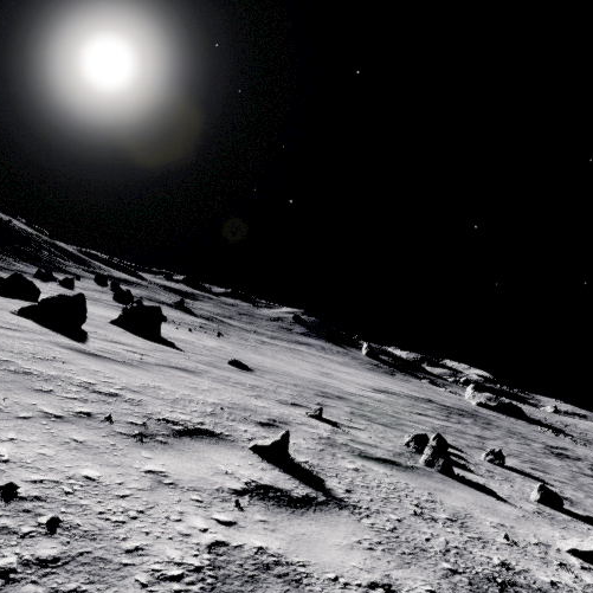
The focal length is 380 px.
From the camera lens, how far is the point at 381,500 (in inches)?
113

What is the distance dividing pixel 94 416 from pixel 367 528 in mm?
1909

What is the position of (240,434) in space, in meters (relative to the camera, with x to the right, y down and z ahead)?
(-0.51, 1.24, 3.43)

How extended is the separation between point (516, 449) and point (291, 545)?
50.4 feet

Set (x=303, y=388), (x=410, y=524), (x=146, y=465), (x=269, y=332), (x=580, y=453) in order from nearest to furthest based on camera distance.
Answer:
(x=146, y=465) → (x=410, y=524) → (x=303, y=388) → (x=580, y=453) → (x=269, y=332)

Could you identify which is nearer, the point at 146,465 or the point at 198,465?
the point at 146,465

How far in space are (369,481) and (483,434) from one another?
1515 centimetres

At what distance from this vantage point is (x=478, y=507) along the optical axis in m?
3.60

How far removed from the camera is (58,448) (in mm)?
1916

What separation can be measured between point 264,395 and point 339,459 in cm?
323

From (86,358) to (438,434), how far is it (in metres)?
6.79

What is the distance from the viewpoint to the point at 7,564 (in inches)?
41.6

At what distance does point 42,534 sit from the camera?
1.23 metres

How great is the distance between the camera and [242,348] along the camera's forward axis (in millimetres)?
23155

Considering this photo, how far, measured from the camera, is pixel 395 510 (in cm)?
272

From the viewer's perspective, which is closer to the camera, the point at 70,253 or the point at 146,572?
the point at 146,572

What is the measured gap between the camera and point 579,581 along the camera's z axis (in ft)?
8.21

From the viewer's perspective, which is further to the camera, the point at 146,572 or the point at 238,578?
the point at 238,578

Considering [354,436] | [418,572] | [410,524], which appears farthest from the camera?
[354,436]

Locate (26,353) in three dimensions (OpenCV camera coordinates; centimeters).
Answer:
(-296, 63, 395)

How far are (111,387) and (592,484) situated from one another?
38.1 ft

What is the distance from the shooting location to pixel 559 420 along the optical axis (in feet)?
219

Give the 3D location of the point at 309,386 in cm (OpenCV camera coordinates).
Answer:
(37, 302, 1289)
